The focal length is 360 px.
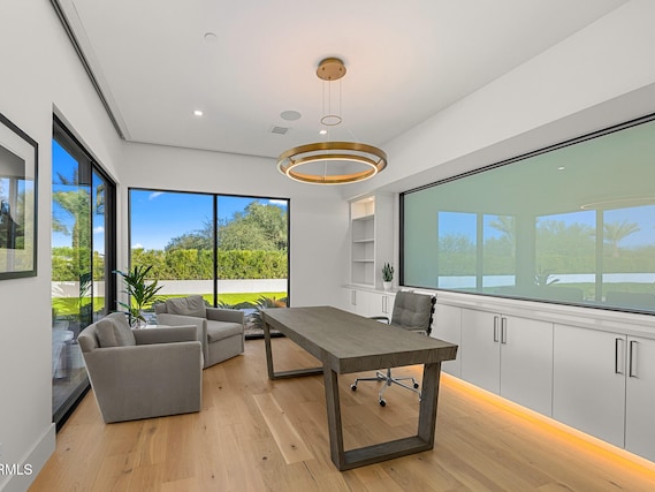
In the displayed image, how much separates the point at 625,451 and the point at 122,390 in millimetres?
3714

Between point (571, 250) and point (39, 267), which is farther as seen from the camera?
point (571, 250)

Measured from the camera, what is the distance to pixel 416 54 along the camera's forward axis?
2951mm

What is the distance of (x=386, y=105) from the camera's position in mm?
3924

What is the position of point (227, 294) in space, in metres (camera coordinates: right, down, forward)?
(-1.63, 0.78, 5.77)

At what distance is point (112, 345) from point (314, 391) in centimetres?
191

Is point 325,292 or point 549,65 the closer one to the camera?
point 549,65

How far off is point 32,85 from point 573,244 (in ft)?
13.9

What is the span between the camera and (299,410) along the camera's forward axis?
3166 mm

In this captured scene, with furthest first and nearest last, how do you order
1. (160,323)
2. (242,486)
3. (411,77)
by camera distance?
(160,323) > (411,77) > (242,486)

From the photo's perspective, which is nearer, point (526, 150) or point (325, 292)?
point (526, 150)

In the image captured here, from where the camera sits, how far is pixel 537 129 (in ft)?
9.92

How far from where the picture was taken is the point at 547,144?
3.42 meters

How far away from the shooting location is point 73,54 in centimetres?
281

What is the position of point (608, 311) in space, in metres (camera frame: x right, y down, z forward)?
(2.22, 0.52, 2.92)

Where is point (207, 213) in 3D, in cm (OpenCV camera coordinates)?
(-191, -51, 567)

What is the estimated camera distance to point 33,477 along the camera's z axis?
6.93 feet

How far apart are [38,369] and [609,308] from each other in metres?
4.15

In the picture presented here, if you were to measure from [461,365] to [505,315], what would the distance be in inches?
33.7

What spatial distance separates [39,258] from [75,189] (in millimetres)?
1314

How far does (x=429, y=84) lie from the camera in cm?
345

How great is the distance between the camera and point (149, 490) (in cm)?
206

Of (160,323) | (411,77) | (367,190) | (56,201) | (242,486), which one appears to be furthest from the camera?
(367,190)
